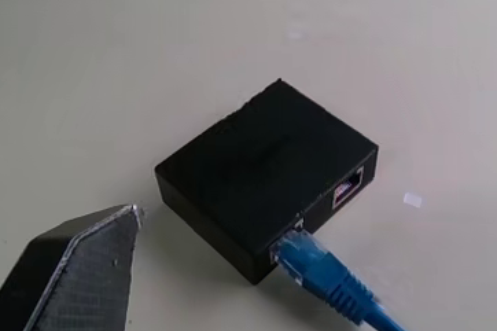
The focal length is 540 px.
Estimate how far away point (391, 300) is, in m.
0.161
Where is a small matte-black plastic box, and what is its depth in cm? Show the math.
Pixel: (273, 169)
Edge pixels: (197, 233), (331, 114)
Apparent span = √((331 − 197)² + (233 − 114)²) = 179 px
Actual span ≈ 6.0 cm
Depth = focal length × actual span ÷ apparent span = 540 × 6.0 ÷ 179 = 18.1 cm
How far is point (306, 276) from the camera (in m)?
0.158
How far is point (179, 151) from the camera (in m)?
0.180
